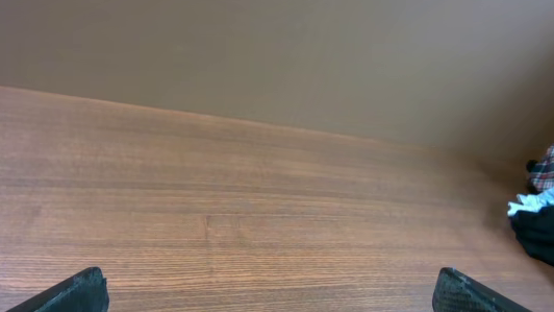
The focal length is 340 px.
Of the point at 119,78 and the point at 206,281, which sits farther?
the point at 119,78

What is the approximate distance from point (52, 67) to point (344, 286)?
522mm

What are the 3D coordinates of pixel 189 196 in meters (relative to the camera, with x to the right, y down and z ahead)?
(-0.106, 0.049, 0.403)

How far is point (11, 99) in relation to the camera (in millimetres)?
482

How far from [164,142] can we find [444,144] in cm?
65.2

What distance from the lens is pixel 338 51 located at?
620 mm

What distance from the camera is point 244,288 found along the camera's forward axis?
1.013 feet

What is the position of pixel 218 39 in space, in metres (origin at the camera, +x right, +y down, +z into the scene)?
(-0.097, -0.190, 0.555)

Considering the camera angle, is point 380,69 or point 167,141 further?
point 380,69

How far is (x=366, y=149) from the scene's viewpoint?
0.681m

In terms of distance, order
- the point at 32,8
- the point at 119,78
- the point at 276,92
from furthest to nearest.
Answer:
the point at 276,92 > the point at 119,78 > the point at 32,8

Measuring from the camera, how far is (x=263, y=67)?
600 millimetres

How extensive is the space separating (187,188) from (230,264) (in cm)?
12.7

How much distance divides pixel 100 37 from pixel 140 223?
0.326m

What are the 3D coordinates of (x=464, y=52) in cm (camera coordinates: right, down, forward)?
(38.0, -20.8, 68.8)

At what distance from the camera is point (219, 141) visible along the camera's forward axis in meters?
0.544

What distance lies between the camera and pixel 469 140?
827 millimetres

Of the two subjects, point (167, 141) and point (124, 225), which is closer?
point (124, 225)

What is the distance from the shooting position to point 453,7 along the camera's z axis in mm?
628

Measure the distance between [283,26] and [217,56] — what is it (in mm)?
123

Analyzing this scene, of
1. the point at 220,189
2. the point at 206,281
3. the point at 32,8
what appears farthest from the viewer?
the point at 32,8

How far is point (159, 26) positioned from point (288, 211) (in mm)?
347

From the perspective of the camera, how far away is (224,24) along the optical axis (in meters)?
0.546
